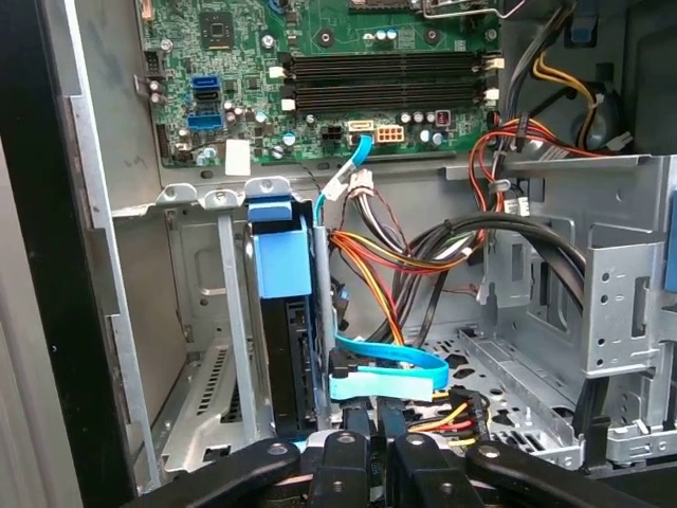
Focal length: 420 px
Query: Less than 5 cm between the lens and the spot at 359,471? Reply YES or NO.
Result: NO.
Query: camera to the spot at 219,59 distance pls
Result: Depth: 28.1 cm.
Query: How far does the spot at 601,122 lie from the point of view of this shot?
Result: Close to 32.4 cm.
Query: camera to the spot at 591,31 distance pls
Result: It's about 31.9 cm away.
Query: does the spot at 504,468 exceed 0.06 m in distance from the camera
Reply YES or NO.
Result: YES.
